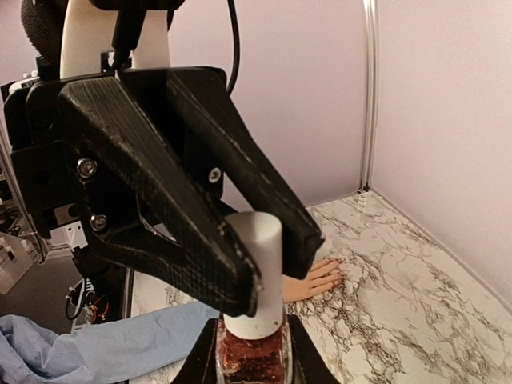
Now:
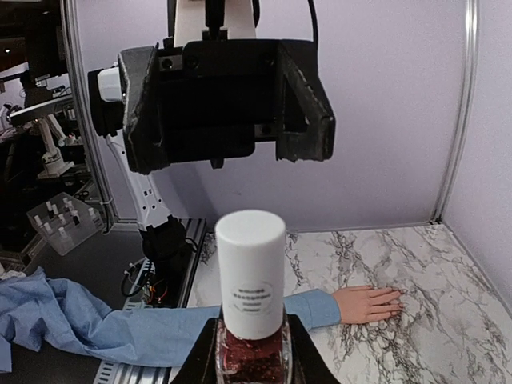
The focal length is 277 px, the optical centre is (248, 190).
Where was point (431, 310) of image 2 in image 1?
[374, 272]
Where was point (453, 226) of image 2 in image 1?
[381, 190]
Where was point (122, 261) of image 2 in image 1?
[62, 286]
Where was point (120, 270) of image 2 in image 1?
[61, 296]
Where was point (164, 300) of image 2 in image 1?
[107, 315]
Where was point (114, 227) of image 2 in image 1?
[49, 256]
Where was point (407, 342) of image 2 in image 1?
[356, 307]
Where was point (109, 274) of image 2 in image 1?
[52, 303]
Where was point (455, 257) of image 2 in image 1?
[389, 218]
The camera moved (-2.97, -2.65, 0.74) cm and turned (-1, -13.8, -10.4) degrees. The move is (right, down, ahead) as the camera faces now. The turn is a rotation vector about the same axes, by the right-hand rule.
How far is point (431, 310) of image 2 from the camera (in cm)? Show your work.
In image 1: (374, 272)
Lens distortion: too large to triangulate
Depth ≈ 44.1 cm
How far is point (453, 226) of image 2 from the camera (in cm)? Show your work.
In image 1: (381, 190)
Lens distortion: too large to triangulate
Depth ≈ 66.6 cm
